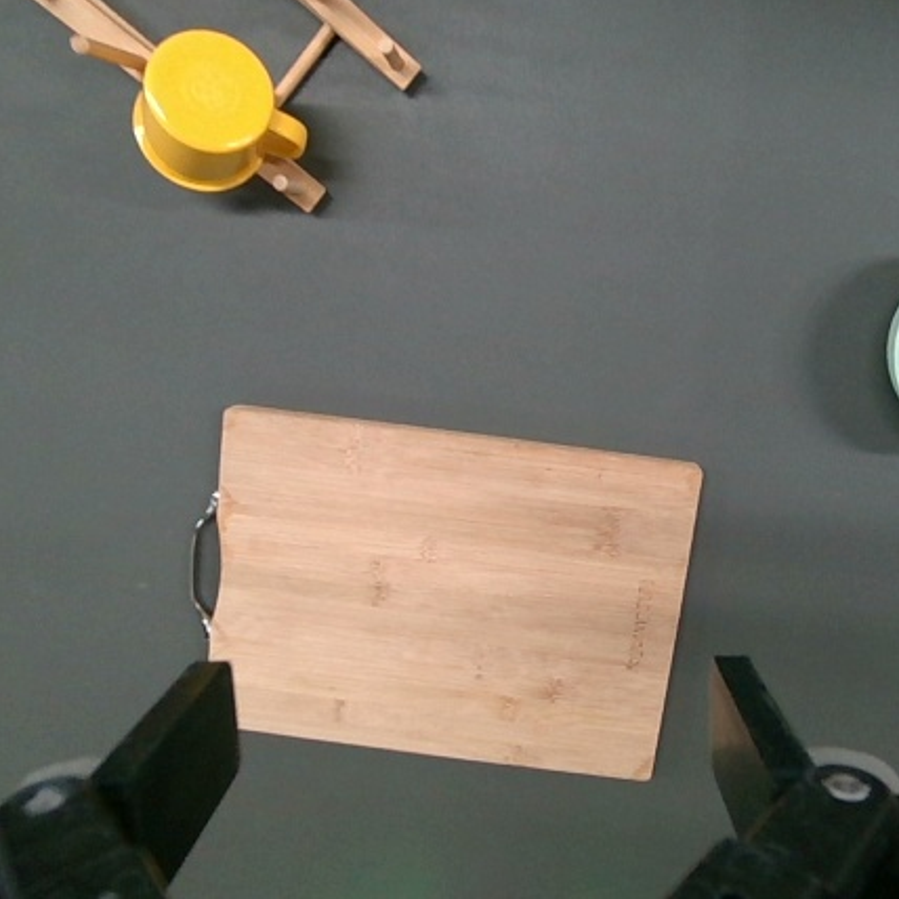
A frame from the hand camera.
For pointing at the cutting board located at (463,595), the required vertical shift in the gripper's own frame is down.
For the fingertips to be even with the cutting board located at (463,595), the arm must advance 40.2 cm.
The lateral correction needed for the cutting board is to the left.
